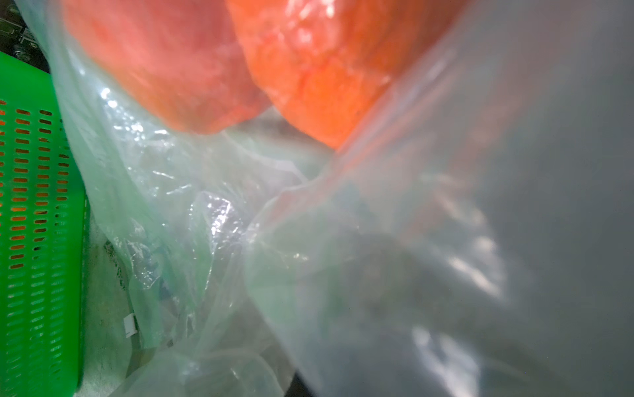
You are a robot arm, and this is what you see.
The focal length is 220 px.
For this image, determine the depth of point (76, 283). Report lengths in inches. 8.3 in
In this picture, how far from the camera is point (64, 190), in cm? 19.6 cm
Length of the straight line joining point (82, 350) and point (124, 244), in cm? 13.1 cm
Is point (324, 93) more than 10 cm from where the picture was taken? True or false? false
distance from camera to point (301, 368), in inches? 3.0 in
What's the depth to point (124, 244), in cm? 17.6 cm
